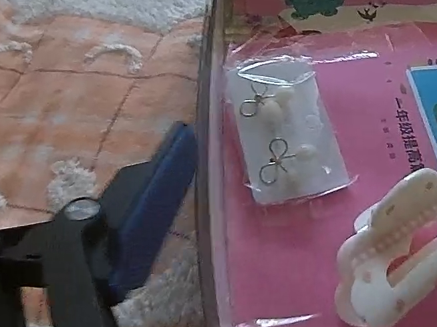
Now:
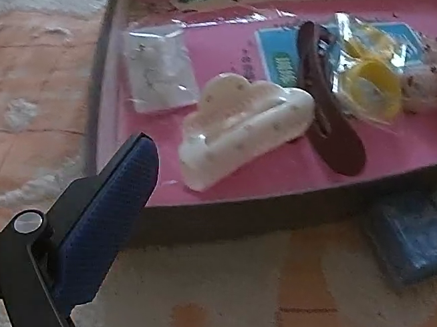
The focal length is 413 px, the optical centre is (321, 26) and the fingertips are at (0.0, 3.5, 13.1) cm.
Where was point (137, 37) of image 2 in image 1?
[252, 81]
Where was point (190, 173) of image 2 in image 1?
[363, 323]
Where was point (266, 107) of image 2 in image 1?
out of view
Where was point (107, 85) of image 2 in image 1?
[213, 158]
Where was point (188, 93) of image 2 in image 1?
[333, 175]
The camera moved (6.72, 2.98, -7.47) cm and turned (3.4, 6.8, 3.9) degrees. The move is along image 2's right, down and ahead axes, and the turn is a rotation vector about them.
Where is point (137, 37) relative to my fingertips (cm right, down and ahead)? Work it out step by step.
In image 1: (252, 81)
Lens distortion: large, but it mostly cancels out here
With the camera's turn undone = (252, 81) rotated by (-3.4, -6.8, -3.9) degrees = (204, 115)
Shift in y = 115 - 37 = 78 px
Pixels from centre = 115 - 26 = 89 px
Depth = (focal length * move down - pixels from centre * move ahead) / shift = (413 * 2.98 - 89 * (-7.47)) / 78 = (1230.74 - (-664.83)) / 78 = 1895.57 / 78 = 24.3 cm
Right of the camera ≈ -11.6 cm
Down from the camera ≈ 0.7 cm
From the fingertips = (right, down, depth) - fingertips = (-11.6, 0.7, 24.3) - (0.0, 3.5, 13.1) = (-11.6, -2.8, 11.2) cm
Would closing now pinch that exact spot? no
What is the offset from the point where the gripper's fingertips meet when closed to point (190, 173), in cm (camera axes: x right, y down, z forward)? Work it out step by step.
In image 1: (363, 323)
Lens distortion: too large to triangulate
Depth ≈ 17.2 cm
Right of the camera ≈ -5.9 cm
Down from the camera ≈ 6.7 cm
From the fingertips = (right, down, depth) - fingertips = (-5.9, 6.7, 17.2) - (0.0, 3.5, 13.1) = (-5.9, 3.2, 4.1) cm
Would closing now pinch that exact spot? no
